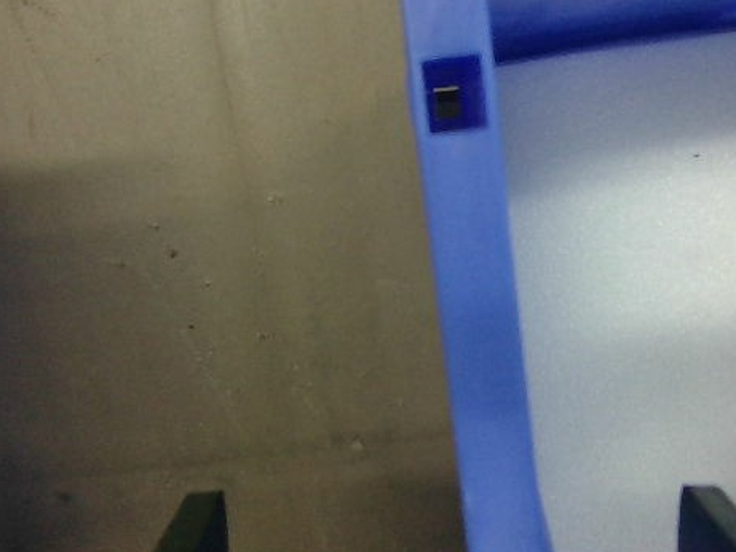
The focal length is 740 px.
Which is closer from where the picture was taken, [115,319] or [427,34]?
[427,34]

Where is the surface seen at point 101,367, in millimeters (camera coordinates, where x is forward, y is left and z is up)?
(261, 92, -32)

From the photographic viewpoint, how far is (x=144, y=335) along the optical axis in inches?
10.13

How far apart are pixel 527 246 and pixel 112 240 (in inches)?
5.40

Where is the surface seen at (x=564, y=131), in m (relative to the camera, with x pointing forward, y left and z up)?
(0.211, -0.057, 0.042)

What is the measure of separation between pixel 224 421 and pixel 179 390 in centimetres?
1.9

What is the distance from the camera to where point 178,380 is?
0.260 meters

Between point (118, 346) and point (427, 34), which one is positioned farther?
point (118, 346)

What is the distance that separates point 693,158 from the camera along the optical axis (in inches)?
8.37

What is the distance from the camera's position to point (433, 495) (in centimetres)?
26.0

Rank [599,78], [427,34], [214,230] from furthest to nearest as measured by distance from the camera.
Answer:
[214,230] > [599,78] > [427,34]

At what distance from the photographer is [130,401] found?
10.36 inches

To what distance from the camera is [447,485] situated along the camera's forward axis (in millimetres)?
259

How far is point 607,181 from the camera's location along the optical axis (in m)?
0.215

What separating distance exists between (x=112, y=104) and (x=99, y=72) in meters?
0.011

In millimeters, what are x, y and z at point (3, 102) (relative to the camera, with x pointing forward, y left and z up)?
(244, 119, 57)

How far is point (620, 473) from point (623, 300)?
2.26 inches

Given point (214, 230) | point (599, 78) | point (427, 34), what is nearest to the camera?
point (427, 34)

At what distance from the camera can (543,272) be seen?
0.222 metres

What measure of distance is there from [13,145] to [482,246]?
0.198 m

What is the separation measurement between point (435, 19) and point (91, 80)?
0.170 meters

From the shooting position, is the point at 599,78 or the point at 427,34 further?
the point at 599,78

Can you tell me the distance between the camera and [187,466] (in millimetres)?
266
